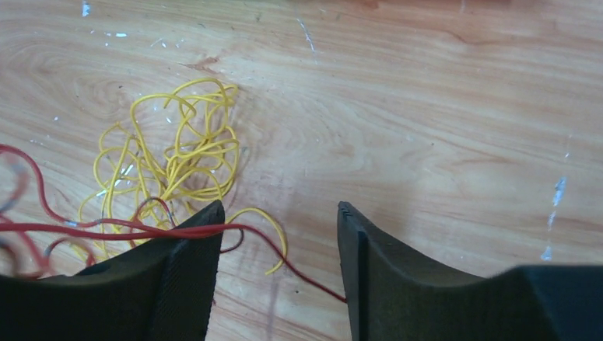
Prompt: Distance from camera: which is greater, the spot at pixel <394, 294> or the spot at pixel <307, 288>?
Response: the spot at pixel <307, 288>

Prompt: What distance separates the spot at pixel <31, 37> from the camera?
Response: approximately 25.6 centimetres

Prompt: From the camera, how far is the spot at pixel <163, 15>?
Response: approximately 23.2 centimetres

